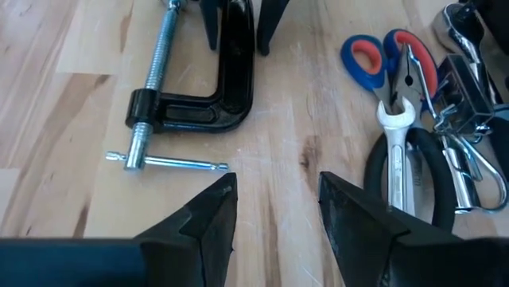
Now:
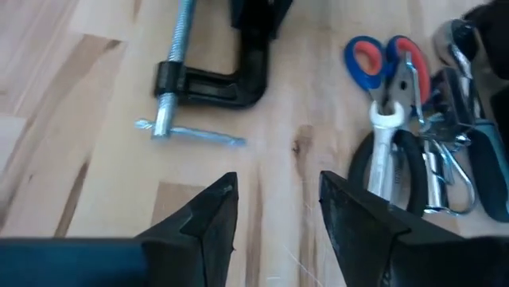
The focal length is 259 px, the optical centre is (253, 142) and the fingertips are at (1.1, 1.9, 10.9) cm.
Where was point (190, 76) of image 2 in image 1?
[166, 102]
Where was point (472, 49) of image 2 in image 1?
[476, 33]
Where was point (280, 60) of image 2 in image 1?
[274, 71]
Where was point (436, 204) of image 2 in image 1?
[465, 203]
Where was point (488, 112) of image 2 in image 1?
[505, 96]
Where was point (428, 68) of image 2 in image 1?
[431, 59]
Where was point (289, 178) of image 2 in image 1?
[301, 194]
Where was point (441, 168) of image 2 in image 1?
[465, 163]
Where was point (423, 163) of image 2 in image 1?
[444, 160]
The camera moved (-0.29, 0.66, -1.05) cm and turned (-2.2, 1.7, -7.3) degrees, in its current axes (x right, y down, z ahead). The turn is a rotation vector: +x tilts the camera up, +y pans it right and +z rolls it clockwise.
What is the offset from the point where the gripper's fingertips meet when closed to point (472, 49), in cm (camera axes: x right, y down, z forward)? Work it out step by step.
Match in image 1: (476, 33)
Lens distortion: small
Without the rotation = (476, 33) rotated by (2.2, -1.7, 7.3) degrees = (478, 53)
Parallax in x = 478 - 472 = 6 px, too small to triangulate
Estimated depth ≈ 24.9 cm
Right of the camera ≈ 21.4 cm
Down from the camera ≈ -9.0 cm
Offset = (right, down, depth) - fingertips = (21.4, -9.0, 24.9) - (1.1, 1.9, 10.9) = (20.3, -10.9, 14.0) cm
Between the fingers? no
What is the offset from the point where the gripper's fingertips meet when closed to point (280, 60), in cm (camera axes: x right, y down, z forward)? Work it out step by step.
Match in image 1: (274, 71)
Lens distortion: small
Without the rotation = (274, 71) rotated by (2.2, -1.7, 7.3) degrees = (276, 63)
Parallax in x = 276 - 280 = -4 px, too small to triangulate
Estimated depth ≈ 22.3 cm
Right of the camera = (x - centre x) × depth / focal length = (280 - 253) × 22.3 / 259 = 2.3 cm
Down from the camera = (y - centre y) × depth / focal length = (60 - 142) × 22.3 / 259 = -7.1 cm
Offset = (right, down, depth) - fingertips = (2.3, -7.1, 22.3) - (1.1, 1.9, 10.9) = (1.2, -9.0, 11.4) cm
Between the fingers? no
